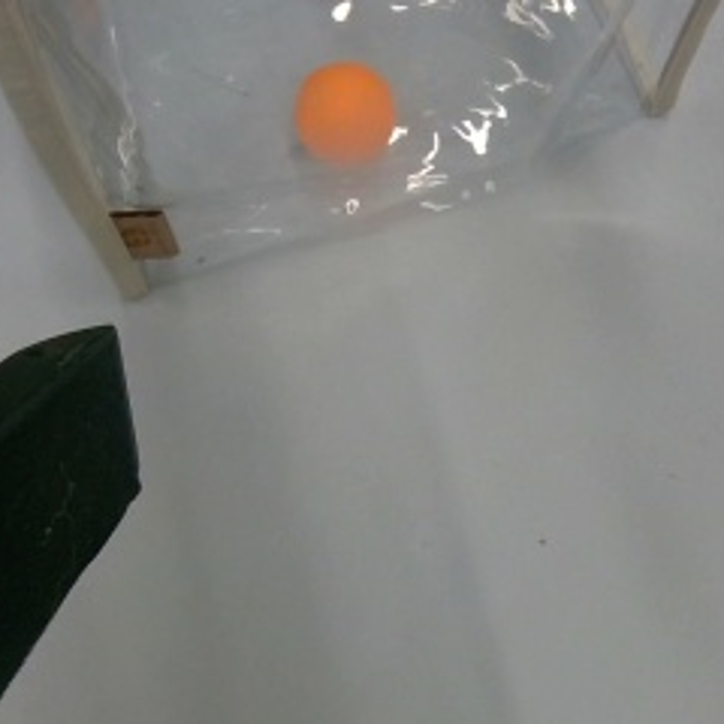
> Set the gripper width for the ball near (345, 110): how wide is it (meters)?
I'd estimate 0.043 meters.
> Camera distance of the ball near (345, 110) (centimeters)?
Estimated at 28.9 centimeters.
